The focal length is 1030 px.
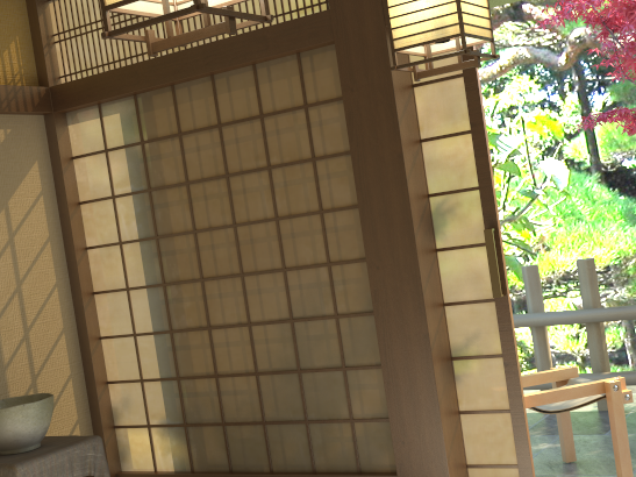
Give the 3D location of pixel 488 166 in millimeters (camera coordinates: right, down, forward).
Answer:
(745, -311, 4514)

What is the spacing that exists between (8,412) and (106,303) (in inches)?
47.4

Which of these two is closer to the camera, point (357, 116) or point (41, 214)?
point (357, 116)

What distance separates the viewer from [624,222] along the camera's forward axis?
10.1 meters

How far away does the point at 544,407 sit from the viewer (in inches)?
208

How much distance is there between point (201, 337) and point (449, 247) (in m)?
1.44

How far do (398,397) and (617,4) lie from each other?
10.4ft

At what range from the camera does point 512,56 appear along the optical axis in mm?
10331

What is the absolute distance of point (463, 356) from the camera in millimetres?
4665

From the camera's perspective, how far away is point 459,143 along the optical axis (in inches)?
181

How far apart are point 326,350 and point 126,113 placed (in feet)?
5.47

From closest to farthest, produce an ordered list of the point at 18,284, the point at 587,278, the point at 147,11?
1. the point at 147,11
2. the point at 18,284
3. the point at 587,278

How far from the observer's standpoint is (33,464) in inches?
173

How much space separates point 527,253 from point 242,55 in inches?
240

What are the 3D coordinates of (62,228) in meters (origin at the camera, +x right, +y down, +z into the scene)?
(-1.40, -0.05, 5.62)

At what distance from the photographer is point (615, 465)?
18.2 feet

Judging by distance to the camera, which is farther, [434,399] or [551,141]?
[551,141]

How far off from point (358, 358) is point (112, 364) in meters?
1.56

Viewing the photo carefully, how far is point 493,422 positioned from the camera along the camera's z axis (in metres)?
4.62

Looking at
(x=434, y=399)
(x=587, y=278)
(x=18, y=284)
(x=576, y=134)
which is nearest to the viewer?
(x=434, y=399)

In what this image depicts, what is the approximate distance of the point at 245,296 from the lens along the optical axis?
16.8 ft

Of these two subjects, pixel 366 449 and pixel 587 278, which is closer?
pixel 366 449

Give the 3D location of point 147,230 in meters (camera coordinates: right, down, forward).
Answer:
(-0.90, -0.04, 5.43)
